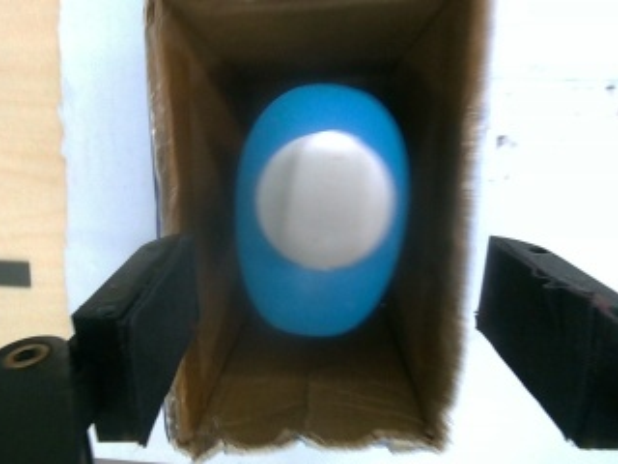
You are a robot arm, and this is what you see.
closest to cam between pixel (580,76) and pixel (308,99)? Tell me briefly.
Going with pixel (308,99).
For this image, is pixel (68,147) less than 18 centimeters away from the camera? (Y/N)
N
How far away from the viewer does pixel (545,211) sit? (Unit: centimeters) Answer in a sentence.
The depth is 29.3 centimeters.
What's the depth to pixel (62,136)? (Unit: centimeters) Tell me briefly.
Looks like 30.7 centimeters.
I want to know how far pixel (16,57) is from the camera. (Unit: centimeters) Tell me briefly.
Close to 30.2 centimeters.
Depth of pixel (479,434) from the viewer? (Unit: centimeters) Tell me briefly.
31.6 centimeters, roughly.
